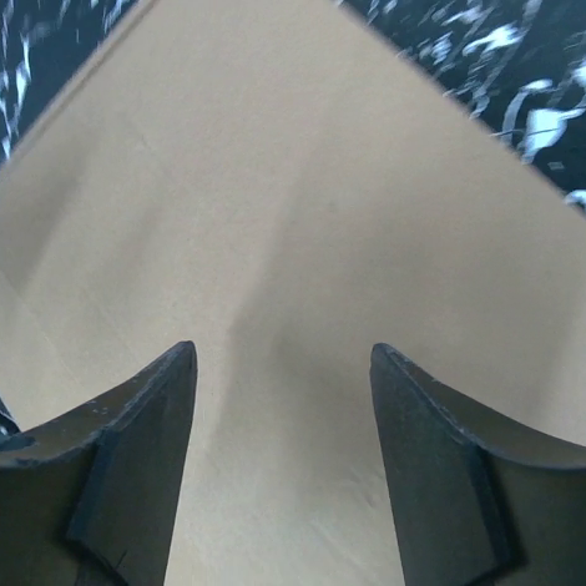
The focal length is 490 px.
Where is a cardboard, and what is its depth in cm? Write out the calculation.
Location: (251, 186)
Edge pixels: (187, 467), (482, 129)
Size in pixels = √((482 − 187)² + (467 − 129)²) = 449 px
Physical size ≈ 16.3 cm
Distance from the camera = focal length × physical size / size in pixels = 490 × 16.3 / 449 = 17.8 cm
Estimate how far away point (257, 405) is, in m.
0.181
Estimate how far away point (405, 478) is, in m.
0.108
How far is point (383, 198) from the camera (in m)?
0.174
